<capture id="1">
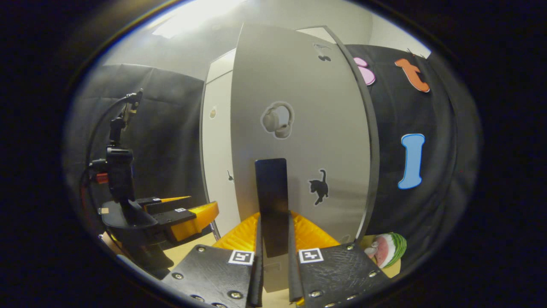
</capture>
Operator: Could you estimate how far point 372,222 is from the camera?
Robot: 54.5 cm
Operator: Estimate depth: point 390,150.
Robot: 46.9 cm
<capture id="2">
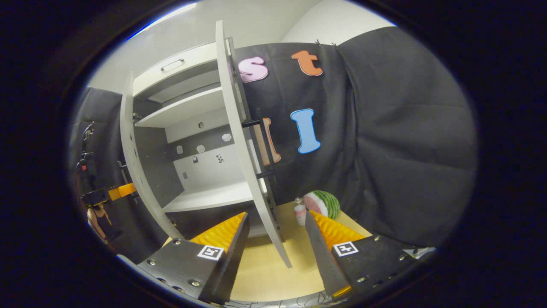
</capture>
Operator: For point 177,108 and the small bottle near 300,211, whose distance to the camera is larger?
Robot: the small bottle near 300,211
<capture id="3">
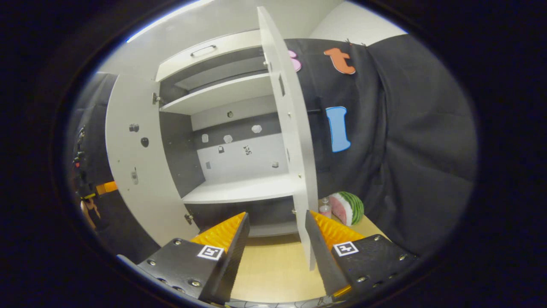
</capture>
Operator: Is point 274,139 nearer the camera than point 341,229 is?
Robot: no
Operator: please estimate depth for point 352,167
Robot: 79.8 cm
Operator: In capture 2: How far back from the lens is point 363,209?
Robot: 99.5 cm
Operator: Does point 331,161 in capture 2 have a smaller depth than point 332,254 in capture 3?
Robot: no
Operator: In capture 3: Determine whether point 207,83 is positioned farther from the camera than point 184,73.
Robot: yes
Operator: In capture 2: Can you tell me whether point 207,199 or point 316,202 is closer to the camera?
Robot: point 207,199
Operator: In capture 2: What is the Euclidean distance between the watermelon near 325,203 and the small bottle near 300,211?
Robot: 15.0 cm
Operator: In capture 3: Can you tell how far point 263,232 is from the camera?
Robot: 53.0 cm
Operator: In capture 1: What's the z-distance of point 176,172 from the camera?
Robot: 60.3 cm
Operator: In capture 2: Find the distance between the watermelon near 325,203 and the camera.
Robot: 66.4 cm
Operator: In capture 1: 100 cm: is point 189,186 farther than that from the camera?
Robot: no
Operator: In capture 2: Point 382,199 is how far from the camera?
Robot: 74.2 cm
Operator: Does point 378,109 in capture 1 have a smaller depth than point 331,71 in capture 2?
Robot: yes
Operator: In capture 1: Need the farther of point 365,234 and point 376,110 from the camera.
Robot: point 365,234
